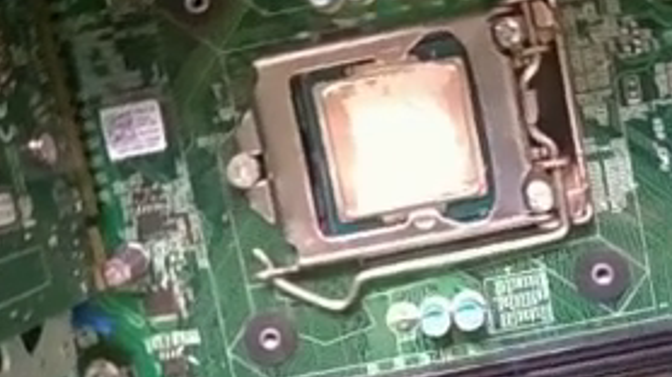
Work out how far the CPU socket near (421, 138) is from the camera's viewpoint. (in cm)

20.4 centimetres.

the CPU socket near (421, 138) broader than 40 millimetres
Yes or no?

Yes.

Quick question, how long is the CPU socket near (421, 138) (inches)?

2.9 inches.

